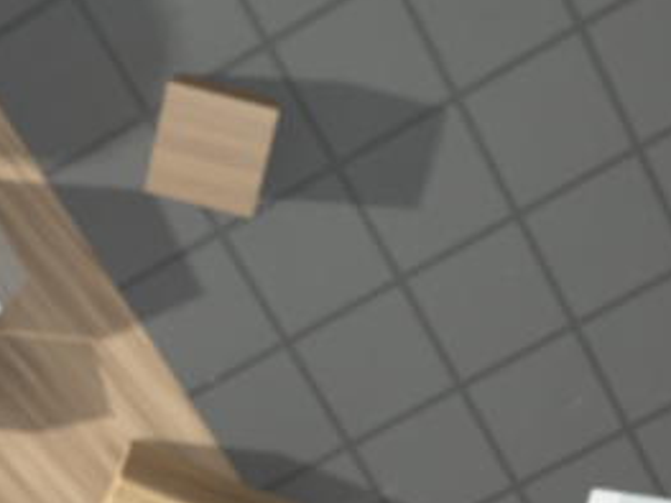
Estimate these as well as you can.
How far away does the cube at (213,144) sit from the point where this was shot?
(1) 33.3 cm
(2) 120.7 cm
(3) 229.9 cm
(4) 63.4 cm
(1)
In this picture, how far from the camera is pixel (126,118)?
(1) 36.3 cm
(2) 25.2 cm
(1)
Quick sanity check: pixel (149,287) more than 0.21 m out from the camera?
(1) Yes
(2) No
(1)
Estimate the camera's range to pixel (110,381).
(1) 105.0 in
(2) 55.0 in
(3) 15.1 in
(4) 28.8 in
(3)
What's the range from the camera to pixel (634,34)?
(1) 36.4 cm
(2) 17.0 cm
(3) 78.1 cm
(1)
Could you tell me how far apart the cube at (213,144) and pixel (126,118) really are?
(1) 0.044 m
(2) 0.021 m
(1)
